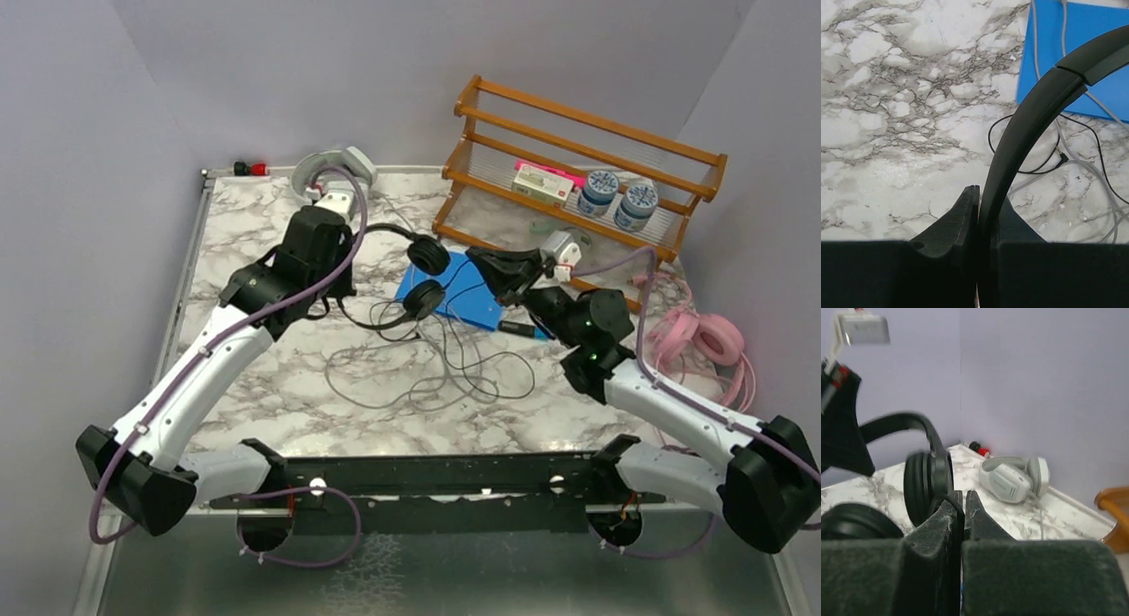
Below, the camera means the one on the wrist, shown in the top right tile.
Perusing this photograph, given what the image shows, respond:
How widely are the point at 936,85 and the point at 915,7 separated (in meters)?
0.116

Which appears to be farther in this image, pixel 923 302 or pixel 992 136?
pixel 992 136

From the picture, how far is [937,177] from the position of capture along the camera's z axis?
0.385 m

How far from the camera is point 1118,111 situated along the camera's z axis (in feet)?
1.211

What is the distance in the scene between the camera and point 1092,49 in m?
0.075

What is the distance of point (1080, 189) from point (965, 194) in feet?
0.989

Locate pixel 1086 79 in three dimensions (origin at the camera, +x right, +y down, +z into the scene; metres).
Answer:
(0.030, -0.020, 0.071)

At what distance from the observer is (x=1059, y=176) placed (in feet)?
1.256

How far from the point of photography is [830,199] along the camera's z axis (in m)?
0.385

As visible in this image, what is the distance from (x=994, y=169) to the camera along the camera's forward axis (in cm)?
9.0

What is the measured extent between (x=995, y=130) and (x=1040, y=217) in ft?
0.453

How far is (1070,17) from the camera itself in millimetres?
383

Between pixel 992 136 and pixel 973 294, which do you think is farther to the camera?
pixel 992 136

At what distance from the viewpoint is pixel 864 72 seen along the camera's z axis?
39.2 centimetres

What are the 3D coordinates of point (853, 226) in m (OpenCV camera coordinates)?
(-0.164, 0.099, 0.383)

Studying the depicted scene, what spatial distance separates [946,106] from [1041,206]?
0.193m

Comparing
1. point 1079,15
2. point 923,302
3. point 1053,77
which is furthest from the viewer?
point 1079,15

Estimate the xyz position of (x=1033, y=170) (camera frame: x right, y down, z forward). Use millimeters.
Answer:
(82, 23, 382)

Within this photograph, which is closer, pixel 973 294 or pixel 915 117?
pixel 973 294

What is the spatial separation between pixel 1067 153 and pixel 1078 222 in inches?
3.99

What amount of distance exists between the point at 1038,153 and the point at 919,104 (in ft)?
0.595

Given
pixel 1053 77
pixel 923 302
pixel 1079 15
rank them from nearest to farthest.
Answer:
pixel 923 302
pixel 1053 77
pixel 1079 15

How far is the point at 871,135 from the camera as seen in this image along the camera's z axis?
38.8cm
